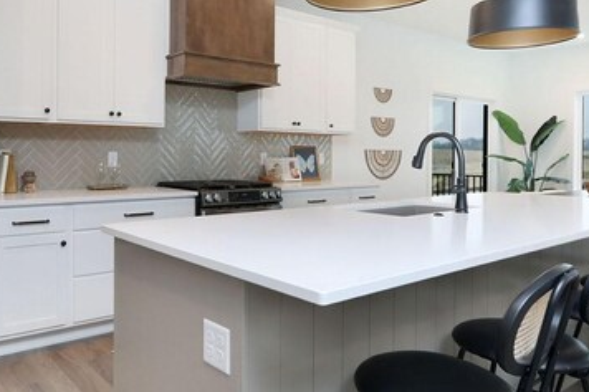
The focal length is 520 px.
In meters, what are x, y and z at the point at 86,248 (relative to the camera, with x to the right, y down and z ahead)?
(-1.30, 0.33, 3.14)

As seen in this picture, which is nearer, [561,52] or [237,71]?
[237,71]

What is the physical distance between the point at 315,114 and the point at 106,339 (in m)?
2.73

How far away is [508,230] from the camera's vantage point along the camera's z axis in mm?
2029

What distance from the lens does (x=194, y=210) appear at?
363 centimetres

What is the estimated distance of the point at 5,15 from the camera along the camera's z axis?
9.67 feet

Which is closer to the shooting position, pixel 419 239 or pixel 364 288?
pixel 364 288

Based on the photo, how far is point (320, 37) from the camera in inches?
191

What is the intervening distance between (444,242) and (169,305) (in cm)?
91

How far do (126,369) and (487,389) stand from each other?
123 centimetres

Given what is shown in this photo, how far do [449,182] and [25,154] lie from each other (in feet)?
17.8

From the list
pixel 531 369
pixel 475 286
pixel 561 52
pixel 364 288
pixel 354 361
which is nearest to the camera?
pixel 364 288

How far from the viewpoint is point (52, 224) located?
9.77 ft

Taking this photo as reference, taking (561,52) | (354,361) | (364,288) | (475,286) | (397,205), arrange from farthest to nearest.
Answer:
(561,52)
(397,205)
(475,286)
(354,361)
(364,288)

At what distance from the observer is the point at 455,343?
2186 millimetres

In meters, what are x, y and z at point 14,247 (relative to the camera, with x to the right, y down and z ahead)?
(-1.61, 0.29, 2.83)

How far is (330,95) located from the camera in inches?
198

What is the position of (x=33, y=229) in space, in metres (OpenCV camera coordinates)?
(-1.53, 0.19, 2.90)

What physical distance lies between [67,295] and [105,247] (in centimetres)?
36

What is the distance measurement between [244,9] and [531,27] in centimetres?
214

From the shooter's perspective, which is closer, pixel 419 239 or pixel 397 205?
pixel 419 239

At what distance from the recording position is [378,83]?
6.02 m

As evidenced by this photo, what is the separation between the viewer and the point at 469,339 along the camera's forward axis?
1.96 m
